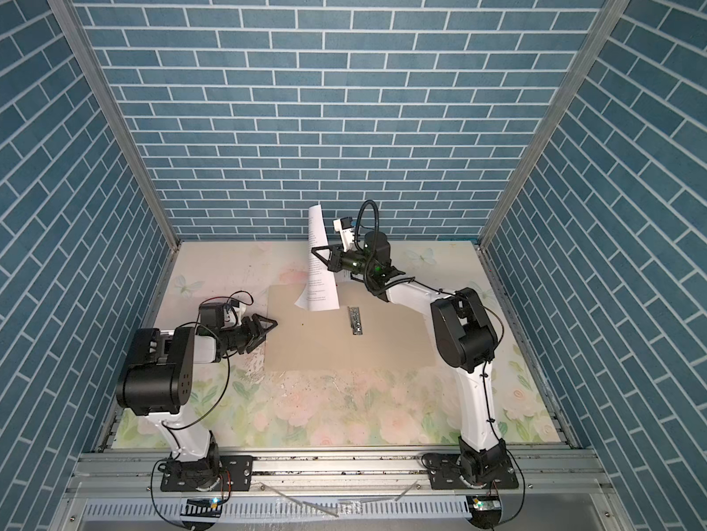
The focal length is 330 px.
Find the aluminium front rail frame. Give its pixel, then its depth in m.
(289, 490), 0.740 m
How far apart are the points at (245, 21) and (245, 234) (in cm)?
68.6
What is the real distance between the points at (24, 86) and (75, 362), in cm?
58.3
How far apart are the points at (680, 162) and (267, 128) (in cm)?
90.7
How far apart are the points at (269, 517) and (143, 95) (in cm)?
107.3
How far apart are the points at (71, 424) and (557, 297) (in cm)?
126.4
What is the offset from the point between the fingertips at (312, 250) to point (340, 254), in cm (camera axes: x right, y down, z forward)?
7.4, 1.6, -8.3
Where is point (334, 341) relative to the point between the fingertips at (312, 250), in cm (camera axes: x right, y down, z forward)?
6.6, 26.6, 1.9
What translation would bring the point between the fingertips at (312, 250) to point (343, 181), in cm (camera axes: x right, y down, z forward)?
10.3, -23.6, 13.9
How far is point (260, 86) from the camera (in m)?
0.85
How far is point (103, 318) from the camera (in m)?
0.86
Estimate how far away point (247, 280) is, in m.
1.12
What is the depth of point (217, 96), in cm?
87.4
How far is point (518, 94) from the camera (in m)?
0.88
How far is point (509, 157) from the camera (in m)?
1.02
